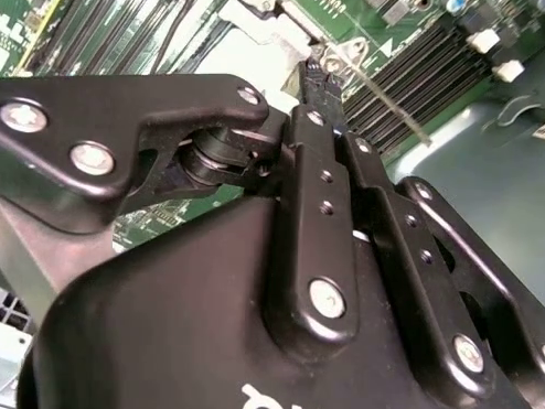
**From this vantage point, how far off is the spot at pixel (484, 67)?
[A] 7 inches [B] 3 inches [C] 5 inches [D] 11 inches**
A

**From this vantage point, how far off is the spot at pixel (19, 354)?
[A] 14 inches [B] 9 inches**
B

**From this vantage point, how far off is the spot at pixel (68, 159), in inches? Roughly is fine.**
3 inches.

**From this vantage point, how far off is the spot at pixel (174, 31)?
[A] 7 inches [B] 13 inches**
A

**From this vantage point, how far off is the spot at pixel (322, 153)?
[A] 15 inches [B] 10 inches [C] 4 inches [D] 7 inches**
C

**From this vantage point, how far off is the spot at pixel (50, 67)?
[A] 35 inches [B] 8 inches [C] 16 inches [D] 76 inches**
B

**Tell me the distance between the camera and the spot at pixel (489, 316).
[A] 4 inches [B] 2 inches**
A

